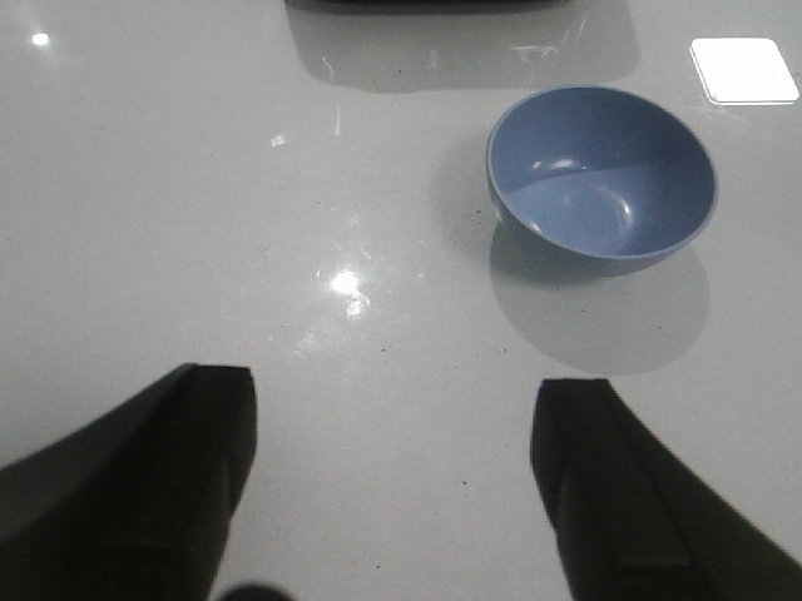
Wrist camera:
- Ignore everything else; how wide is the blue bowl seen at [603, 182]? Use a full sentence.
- The real width of the blue bowl seen at [603, 182] is roughly 13.2 centimeters.
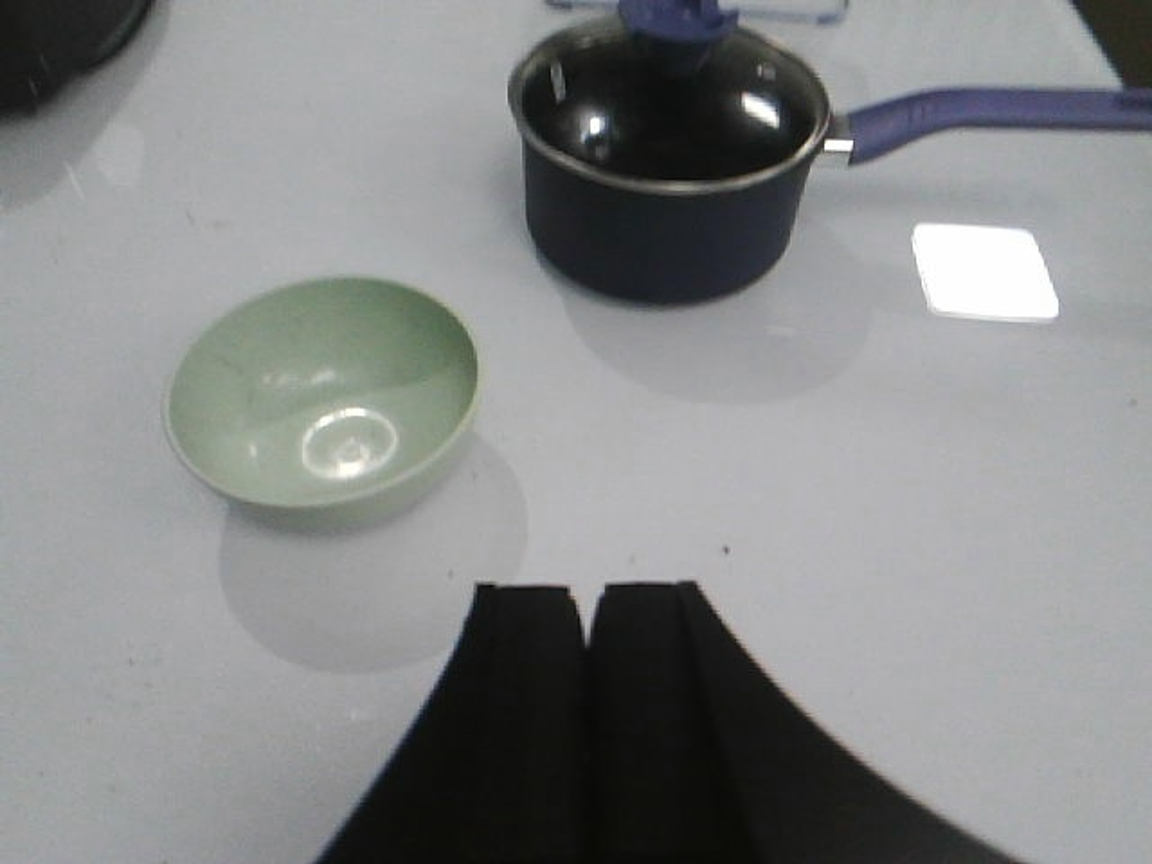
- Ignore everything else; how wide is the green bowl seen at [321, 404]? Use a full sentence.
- The real width of the green bowl seen at [321, 404] is roughly 13.3 centimeters.
